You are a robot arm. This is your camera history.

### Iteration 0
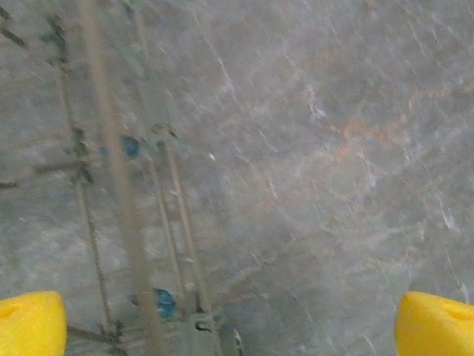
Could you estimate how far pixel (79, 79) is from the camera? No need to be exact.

287mm

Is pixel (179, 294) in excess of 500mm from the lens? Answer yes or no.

no


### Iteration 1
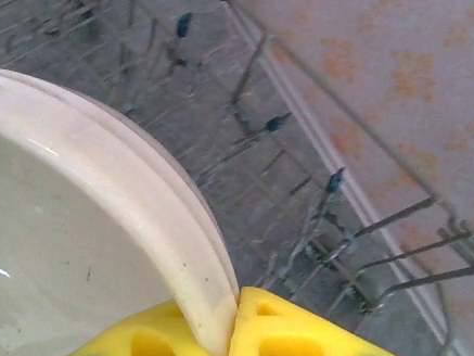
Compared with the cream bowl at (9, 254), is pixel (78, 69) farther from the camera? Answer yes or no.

yes

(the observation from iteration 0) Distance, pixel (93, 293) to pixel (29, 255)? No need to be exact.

49mm

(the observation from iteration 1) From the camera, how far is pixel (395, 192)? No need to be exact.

464mm

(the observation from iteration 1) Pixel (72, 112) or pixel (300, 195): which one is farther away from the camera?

pixel (300, 195)

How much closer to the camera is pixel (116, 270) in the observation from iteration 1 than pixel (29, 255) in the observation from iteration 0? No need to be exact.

158mm

